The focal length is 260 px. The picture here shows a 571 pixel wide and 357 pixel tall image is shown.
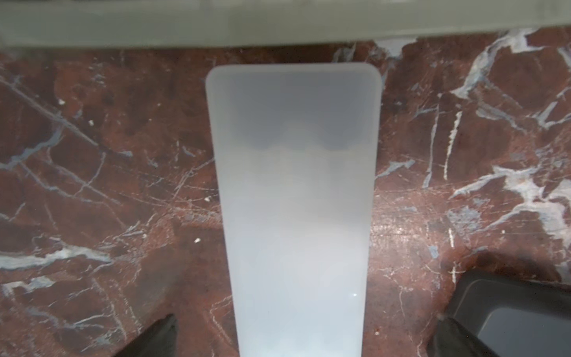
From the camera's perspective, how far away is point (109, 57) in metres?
0.129

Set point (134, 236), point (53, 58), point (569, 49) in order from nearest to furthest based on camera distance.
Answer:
point (569, 49) < point (53, 58) < point (134, 236)

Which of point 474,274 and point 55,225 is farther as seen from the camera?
point 55,225

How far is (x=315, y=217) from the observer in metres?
0.136

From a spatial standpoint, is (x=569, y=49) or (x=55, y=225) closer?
(x=569, y=49)

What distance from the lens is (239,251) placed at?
147 millimetres

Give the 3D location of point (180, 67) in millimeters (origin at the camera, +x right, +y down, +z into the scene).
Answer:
(-48, -48, 127)

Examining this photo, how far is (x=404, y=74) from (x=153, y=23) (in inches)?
3.96

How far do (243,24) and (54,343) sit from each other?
0.797 feet

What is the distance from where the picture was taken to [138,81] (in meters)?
0.131

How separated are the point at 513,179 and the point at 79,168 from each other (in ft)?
0.741

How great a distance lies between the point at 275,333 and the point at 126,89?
153 mm

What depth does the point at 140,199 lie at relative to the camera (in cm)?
15.1

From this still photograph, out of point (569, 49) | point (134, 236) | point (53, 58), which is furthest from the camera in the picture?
point (134, 236)

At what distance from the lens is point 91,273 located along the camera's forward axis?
6.71 inches

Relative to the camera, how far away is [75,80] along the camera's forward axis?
0.440 feet

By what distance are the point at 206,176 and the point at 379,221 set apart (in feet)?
0.313

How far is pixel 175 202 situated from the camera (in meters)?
0.149

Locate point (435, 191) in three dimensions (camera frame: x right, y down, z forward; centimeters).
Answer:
(7.9, 0.6, 13.2)

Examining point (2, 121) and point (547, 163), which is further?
point (2, 121)

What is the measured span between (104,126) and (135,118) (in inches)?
0.70

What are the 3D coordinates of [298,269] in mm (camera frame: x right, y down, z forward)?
(8, 48, 148)

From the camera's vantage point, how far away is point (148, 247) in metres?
0.160
